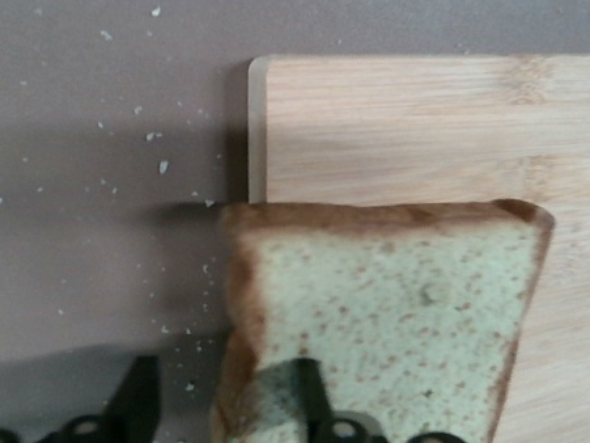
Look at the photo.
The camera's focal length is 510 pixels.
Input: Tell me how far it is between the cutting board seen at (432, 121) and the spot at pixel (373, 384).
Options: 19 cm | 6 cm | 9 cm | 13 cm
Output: 9 cm
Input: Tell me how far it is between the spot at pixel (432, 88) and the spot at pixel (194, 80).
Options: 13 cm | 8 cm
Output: 8 cm
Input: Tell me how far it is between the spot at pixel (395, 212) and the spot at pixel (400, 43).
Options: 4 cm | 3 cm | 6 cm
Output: 6 cm
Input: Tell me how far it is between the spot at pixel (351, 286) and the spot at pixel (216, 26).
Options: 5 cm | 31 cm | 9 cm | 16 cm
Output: 9 cm
